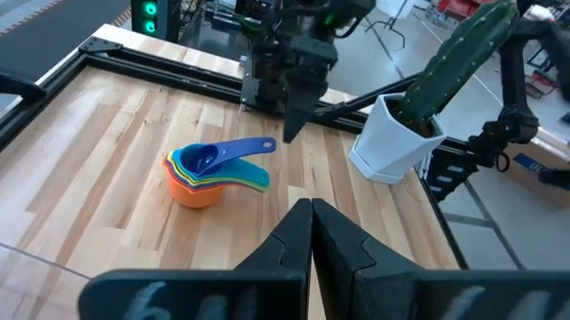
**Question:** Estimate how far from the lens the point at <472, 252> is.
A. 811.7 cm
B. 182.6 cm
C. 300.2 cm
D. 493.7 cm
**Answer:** B. 182.6 cm

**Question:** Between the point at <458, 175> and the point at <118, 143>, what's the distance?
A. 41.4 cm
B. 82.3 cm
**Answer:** B. 82.3 cm

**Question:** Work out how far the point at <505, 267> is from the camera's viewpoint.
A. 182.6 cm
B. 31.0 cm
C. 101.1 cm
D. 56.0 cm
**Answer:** A. 182.6 cm

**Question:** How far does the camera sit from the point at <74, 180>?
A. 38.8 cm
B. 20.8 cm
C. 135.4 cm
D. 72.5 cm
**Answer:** A. 38.8 cm

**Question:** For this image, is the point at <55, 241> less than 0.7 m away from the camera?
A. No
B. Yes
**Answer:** B. Yes

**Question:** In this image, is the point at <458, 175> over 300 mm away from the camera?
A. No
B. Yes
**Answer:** B. Yes

